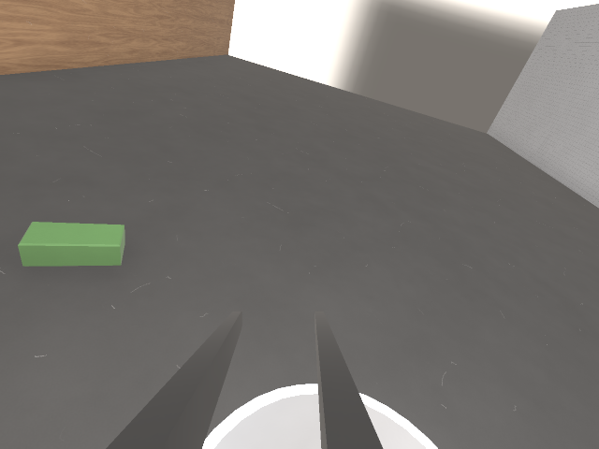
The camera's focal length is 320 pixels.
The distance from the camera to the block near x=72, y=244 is 8.3 inches.
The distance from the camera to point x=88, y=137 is 15.3 inches.
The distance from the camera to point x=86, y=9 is 23.8 inches.
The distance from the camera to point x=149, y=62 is 33.0 inches.
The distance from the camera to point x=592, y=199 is 30.6 inches.
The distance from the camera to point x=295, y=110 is 31.4 inches.
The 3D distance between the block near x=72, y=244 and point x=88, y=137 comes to 9.4 inches.
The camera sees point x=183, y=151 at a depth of 16.8 inches.
